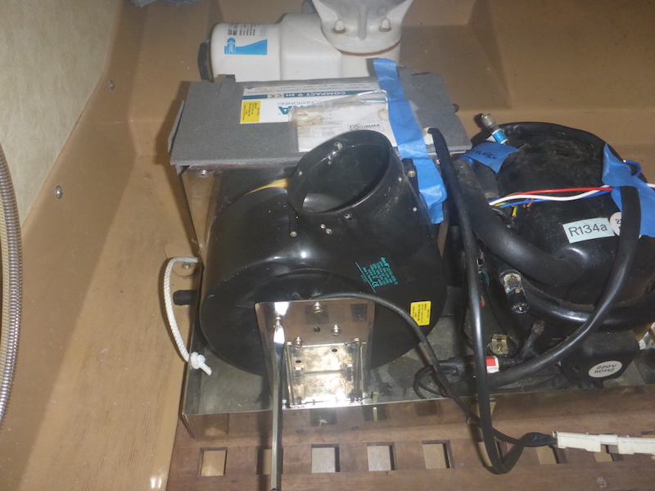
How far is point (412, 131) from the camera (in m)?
0.633
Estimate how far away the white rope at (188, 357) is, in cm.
65.7
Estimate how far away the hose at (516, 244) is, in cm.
61.8
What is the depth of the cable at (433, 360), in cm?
56.2
